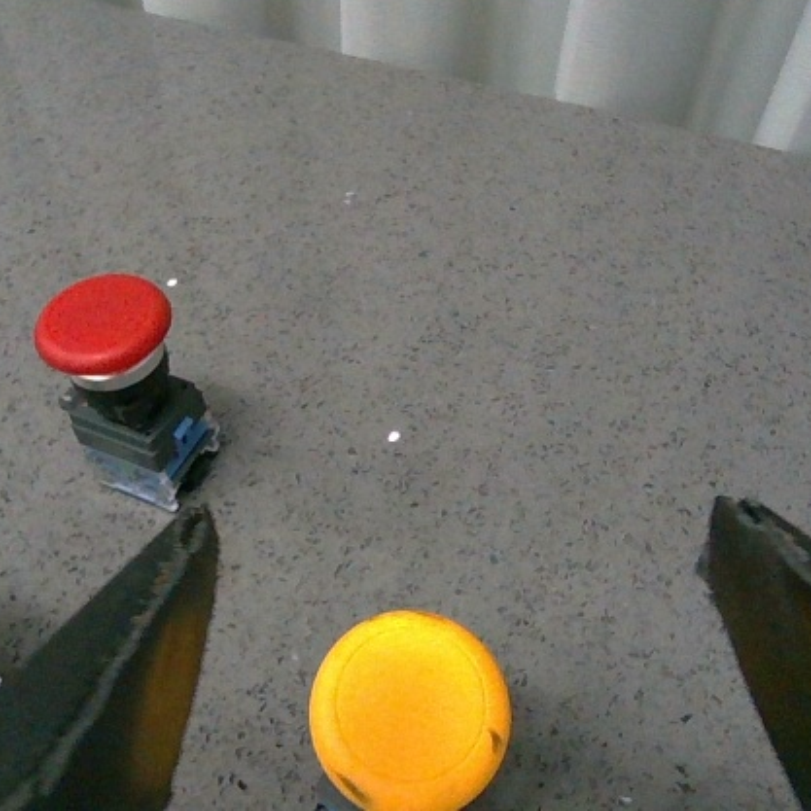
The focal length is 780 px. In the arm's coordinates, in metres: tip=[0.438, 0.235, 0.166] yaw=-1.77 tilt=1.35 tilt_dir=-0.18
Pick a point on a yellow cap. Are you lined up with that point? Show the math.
Yellow cap: at (409, 712)
Where the gripper would land if lowered vertically: (426, 724)
Gap right in the image: about -0.004 m
Gap up in the image: about 0.002 m
Image right, in the arm's axes = (cos(yaw), sin(yaw)) = (cos(-1.77), sin(-1.77)) = (-0.198, -0.980)
Image up, in the arm's axes = (-sin(yaw), cos(yaw)) = (0.980, -0.198)
Move = gap right * image right + gap up * image up = -0.004 * (-0.198, -0.980) + 0.002 * (0.980, -0.198) = (0.003, 0.004) m
Goal = tip + move = (0.438, 0.235) + (0.003, 0.004) = (0.441, 0.239) m
Length of the move = sqrt(0.003^2 + 0.004^2) = 0.005 m
Lined up (within 0.02 m)? 0.005 < 0.02, so yes
